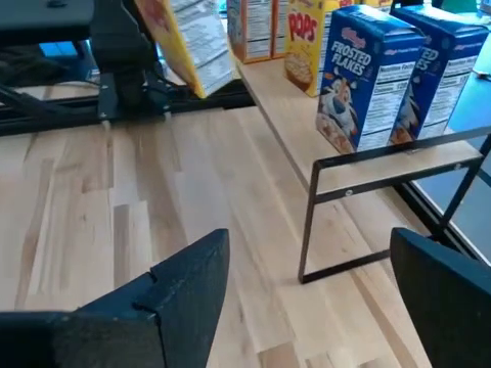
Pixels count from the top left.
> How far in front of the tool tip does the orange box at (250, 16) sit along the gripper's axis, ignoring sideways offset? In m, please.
0.391 metres
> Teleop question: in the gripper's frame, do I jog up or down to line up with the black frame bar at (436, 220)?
down
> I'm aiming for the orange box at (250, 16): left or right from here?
left
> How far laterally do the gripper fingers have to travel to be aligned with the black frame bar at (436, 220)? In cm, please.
right: 19.9 centimetres
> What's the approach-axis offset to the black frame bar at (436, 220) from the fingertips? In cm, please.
31.5 centimetres
